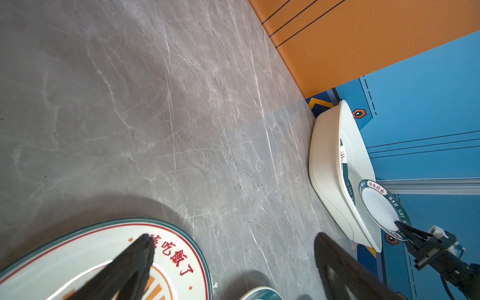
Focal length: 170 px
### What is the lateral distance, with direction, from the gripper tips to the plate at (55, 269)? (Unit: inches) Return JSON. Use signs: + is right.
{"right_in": -5.2}

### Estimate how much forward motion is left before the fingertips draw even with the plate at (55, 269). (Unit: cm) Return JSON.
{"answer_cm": 1.4}

